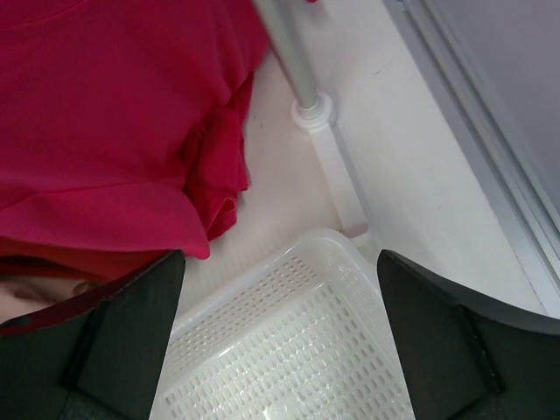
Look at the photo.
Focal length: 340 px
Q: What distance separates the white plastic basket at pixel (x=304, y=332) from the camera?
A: 40.6 centimetres
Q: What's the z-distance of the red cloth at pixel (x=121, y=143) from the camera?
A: 26.9 centimetres
